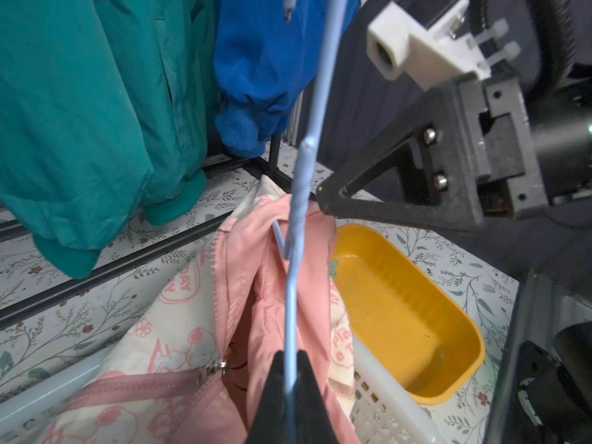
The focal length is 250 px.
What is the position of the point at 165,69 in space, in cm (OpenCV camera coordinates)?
(-12.3, -13.4, 22.9)

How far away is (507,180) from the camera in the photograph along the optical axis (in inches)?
4.44

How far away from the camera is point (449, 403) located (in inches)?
12.56

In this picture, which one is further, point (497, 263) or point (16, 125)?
point (497, 263)

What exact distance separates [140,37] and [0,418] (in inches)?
10.60

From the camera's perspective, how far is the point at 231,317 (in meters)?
0.162

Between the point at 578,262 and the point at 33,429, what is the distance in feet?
2.613

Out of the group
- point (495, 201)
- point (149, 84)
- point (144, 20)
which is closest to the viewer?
point (495, 201)

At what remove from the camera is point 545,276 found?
53.3 cm

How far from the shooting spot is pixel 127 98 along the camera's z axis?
160 mm

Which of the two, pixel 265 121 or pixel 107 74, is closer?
pixel 107 74

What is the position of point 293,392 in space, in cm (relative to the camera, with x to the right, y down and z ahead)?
(-0.1, 4.7, 7.2)

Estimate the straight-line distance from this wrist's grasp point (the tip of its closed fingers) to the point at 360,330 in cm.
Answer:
30.3

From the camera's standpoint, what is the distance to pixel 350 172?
5.42 inches

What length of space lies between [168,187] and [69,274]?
4.62 inches

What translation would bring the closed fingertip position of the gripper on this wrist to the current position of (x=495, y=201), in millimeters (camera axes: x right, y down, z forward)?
(96, -60, 24)

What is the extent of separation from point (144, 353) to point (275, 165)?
1.493 ft

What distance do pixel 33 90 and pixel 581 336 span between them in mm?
505

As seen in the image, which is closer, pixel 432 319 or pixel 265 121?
pixel 265 121

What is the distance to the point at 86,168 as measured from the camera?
156 mm

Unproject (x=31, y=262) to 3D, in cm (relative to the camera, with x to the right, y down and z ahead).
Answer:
(-38.8, 5.6, 35.1)

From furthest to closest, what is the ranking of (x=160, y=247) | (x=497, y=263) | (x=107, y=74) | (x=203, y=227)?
(x=497, y=263) → (x=203, y=227) → (x=160, y=247) → (x=107, y=74)

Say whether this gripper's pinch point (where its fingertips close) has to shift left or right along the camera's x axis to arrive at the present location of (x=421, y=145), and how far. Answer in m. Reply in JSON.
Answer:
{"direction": "right", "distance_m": 0.064}

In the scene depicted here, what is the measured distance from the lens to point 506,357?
0.378 metres

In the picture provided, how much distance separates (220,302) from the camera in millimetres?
158

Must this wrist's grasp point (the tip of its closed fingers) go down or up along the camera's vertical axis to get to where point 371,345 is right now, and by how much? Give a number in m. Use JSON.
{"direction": "down", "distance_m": 0.112}

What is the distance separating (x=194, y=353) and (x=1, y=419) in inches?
4.71
